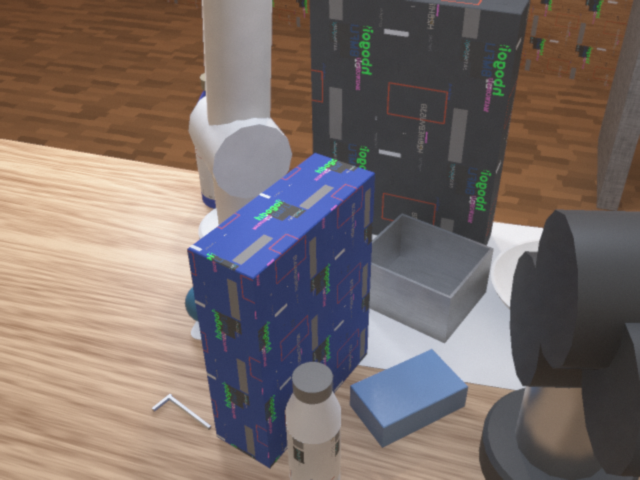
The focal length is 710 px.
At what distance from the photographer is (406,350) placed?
71.5 centimetres

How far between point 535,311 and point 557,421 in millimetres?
106

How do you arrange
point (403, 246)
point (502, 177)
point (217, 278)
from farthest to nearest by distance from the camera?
point (502, 177)
point (403, 246)
point (217, 278)

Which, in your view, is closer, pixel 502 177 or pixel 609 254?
pixel 609 254

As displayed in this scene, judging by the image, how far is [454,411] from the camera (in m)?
0.651

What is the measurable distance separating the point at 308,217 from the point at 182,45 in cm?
309.0

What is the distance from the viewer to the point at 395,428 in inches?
24.17

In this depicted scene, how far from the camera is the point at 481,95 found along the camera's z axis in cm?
71.2

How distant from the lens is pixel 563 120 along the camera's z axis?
2.751m

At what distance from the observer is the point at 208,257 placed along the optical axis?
49.4 centimetres

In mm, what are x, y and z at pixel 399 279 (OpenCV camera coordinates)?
(80, 40, 714)

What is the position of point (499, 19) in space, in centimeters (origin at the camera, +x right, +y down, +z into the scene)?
(16.9, -20.7, 66.2)

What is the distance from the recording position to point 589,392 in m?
0.438

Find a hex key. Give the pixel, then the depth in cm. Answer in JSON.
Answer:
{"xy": [182, 408], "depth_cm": 65.6}

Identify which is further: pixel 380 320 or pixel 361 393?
pixel 380 320

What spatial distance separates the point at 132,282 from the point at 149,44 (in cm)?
286.6

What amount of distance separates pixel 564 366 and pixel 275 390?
23.7 cm

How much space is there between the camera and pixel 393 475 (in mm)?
601
